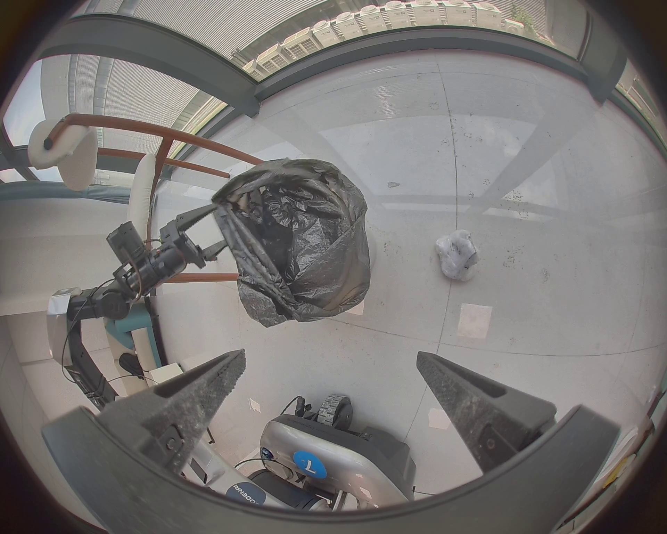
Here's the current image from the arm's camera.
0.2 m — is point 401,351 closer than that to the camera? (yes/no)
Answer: no
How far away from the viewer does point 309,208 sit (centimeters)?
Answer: About 27.8 cm.
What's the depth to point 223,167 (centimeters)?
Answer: I'd say 79.2 cm.
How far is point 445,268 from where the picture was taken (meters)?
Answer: Around 0.361 m.
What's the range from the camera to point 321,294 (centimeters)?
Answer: Close to 25.3 cm.
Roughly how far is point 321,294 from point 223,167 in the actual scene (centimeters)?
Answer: About 97.4 cm.
